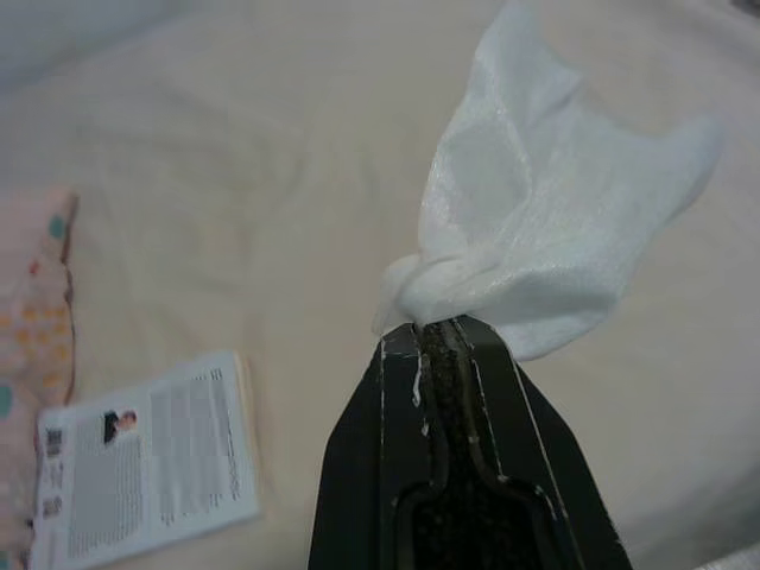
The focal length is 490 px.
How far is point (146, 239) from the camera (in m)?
0.539
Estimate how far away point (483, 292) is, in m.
0.097
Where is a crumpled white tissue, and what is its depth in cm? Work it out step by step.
Position in the image: (557, 202)
Edge pixels: (434, 160), (646, 246)
Size in pixels = √((646 − 434)² + (246 − 160)²) = 229 px
Physical size ≈ 5.4 cm
Depth = focal length × physical size ÷ size in pixels = 490 × 5.4 ÷ 229 = 11.6 cm
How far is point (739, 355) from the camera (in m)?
0.338
